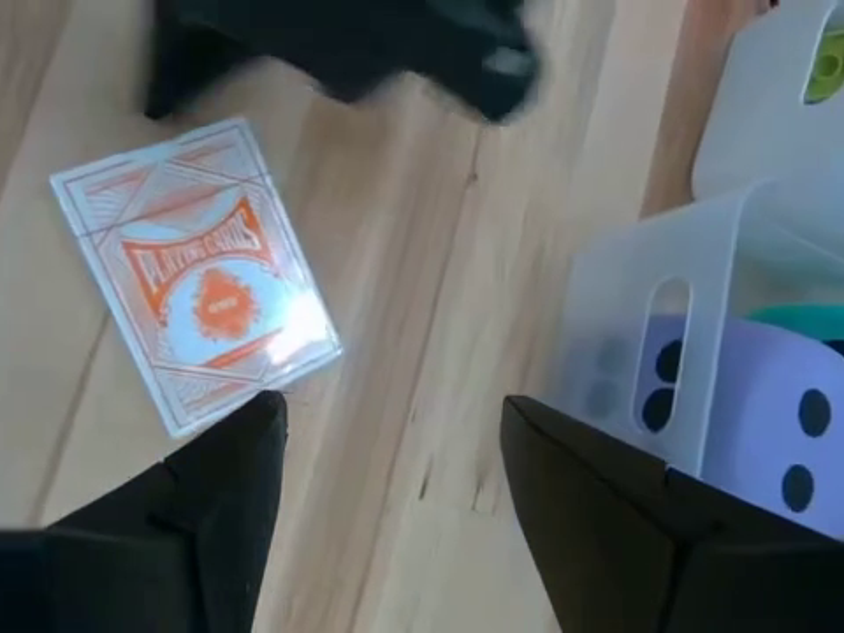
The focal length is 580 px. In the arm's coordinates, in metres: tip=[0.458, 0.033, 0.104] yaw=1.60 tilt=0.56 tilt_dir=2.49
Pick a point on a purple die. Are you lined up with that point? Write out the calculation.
Purple die: pixel (792, 421)
Spot straight below the gripper: (257, 386)
Error right in the image ~ 0.168 m
Error up in the image ~ -0.010 m
Image right, in the arm's axes = (cos(yaw), sin(yaw)) = (cos(1.60), sin(1.60)) = (-0.029, 1.000)
Image up, in the arm's axes = (-sin(yaw), cos(yaw)) = (-1.000, -0.029)
Move = error right * image right + error up * image up = 0.168 * (-0.029, 1.000) + (-0.010) * (-1.000, -0.029) = (0.005, 0.168) m
Goal = tip + move = (0.458, 0.033) + (0.005, 0.168) = (0.463, 0.201) m
Distance to move = sqrt(0.005**2 + 0.168**2) = 0.168 m
Lined up (within 0.02 m)? 0.168 >= 0.02, so no
